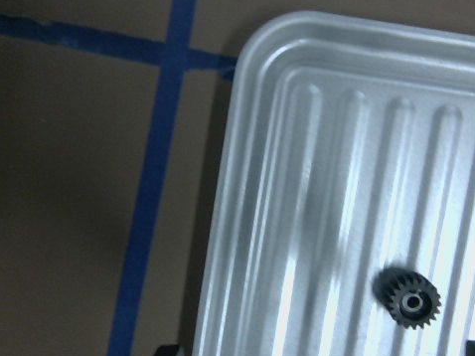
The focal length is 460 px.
> How far is the ribbed silver tray from me, looking through this camera?
The camera is 19.8cm from the ribbed silver tray.
> Determine whether the small dark toothed bearing gear is narrower than 1.1cm.
No
